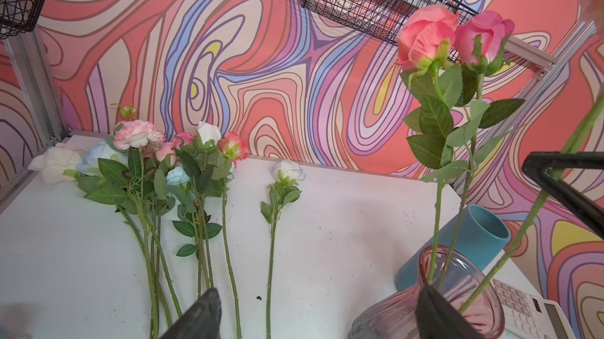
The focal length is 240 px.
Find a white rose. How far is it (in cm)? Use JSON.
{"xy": [287, 171], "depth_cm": 58.9}
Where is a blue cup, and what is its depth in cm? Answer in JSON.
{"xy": [484, 237], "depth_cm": 36.7}
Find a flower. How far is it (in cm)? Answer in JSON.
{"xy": [61, 157], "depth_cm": 40.1}
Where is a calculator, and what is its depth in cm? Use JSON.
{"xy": [534, 316], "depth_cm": 52.9}
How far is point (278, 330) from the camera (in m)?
0.371
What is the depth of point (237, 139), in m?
0.572
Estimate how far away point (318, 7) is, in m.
0.521
